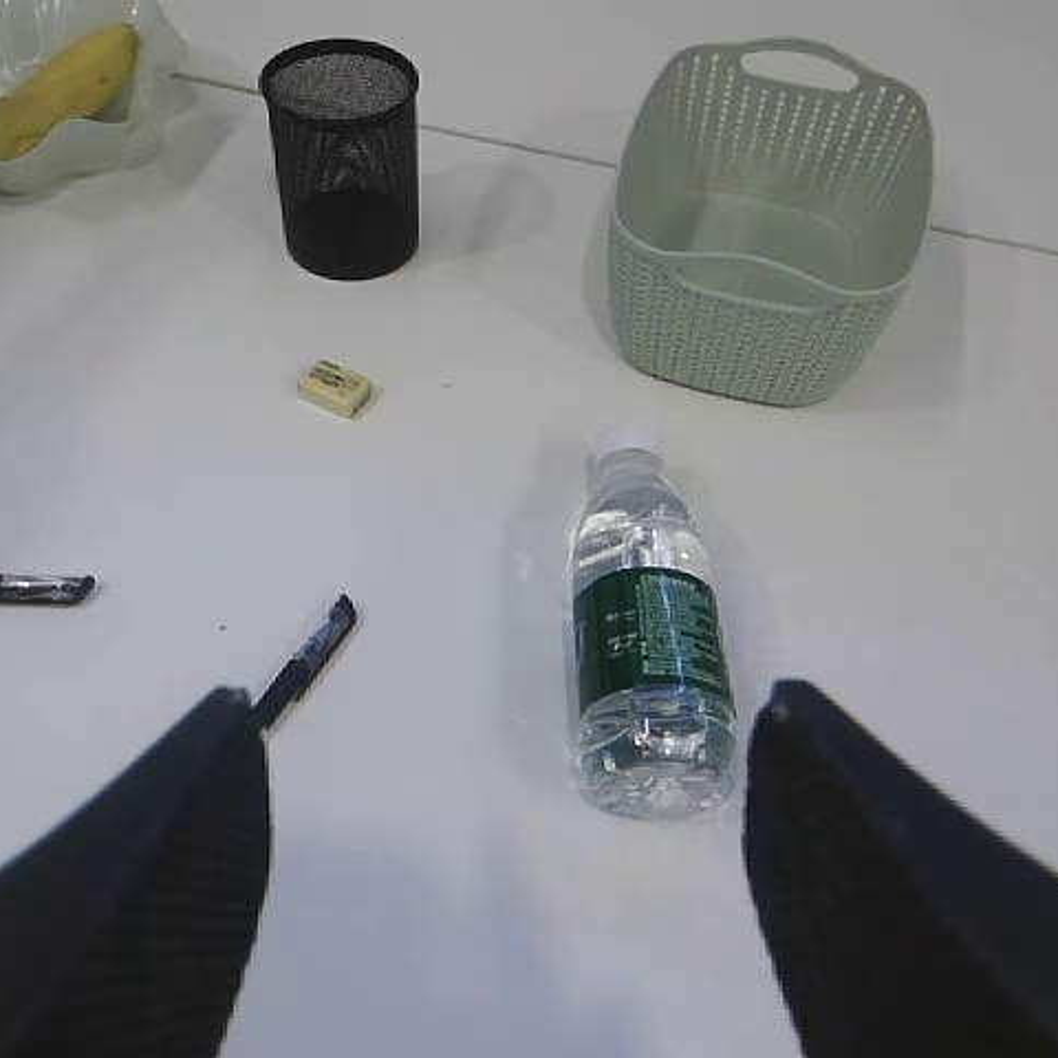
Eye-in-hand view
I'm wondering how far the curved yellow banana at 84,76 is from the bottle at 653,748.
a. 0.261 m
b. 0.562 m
b
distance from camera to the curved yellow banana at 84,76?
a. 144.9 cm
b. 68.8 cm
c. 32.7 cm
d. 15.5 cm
b
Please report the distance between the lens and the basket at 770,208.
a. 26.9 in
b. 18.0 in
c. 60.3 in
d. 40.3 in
a
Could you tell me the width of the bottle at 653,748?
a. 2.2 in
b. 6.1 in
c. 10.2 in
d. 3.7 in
a
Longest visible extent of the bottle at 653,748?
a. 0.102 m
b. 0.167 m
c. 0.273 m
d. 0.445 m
b
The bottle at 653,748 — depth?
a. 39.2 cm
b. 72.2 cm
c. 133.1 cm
a
